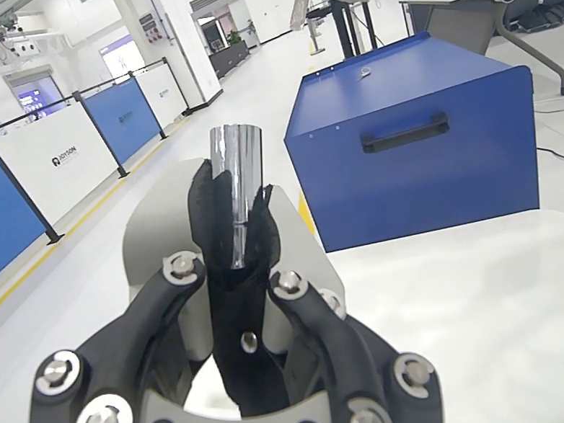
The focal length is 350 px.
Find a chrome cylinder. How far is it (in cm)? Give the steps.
Position in the image: (235, 145)
Opposite edges: (235, 125), (238, 268)
Apparent size = sqrt((238 - 235)^2 + (268 - 125)^2) = 143 px
Real size ≈ 5.1 cm
Depth = focal length * real size / apparent size = 350 * 5.1 / 143 = 12.5 cm
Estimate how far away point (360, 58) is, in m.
1.114
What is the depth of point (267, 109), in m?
4.399
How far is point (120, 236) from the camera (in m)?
2.746
